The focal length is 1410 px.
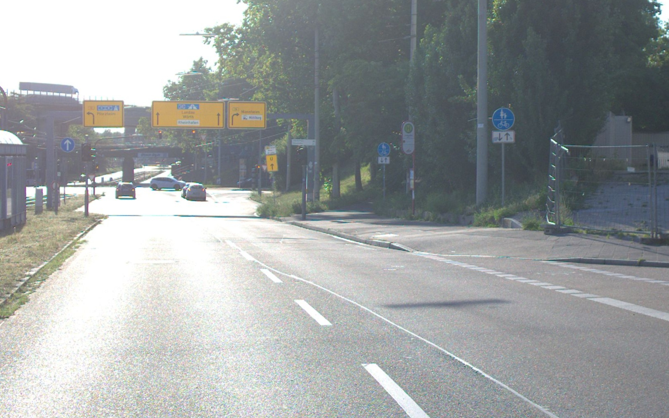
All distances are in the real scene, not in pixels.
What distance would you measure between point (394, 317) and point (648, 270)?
29.5 feet

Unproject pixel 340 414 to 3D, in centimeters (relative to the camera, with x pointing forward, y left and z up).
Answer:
(900, -4, -130)

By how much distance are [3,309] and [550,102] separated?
94.8ft

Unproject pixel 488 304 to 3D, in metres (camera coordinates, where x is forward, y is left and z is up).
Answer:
(16.45, -1.79, -1.10)

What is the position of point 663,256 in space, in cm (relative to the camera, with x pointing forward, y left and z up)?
(2539, -593, -85)

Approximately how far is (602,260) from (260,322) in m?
12.2

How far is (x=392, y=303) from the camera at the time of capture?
16719 millimetres

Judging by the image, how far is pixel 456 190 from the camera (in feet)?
181

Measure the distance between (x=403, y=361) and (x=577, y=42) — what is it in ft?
108

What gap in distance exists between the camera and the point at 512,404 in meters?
9.42

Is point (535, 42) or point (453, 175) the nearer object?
point (535, 42)

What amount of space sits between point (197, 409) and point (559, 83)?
34560 mm

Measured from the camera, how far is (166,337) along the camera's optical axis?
43.8 ft

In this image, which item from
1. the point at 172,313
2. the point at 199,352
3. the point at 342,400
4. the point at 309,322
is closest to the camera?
the point at 342,400

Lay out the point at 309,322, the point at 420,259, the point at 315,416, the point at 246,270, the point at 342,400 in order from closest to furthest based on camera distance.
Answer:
the point at 315,416 → the point at 342,400 → the point at 309,322 → the point at 246,270 → the point at 420,259

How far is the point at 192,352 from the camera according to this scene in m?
12.3

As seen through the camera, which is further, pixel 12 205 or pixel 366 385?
pixel 12 205

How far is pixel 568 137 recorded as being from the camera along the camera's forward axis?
36.4 metres

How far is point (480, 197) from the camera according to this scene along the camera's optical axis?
48592 millimetres

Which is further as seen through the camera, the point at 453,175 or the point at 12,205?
the point at 453,175

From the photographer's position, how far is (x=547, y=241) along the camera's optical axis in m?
29.4

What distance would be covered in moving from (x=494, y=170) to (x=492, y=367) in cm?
3252

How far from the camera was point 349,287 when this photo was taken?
755 inches
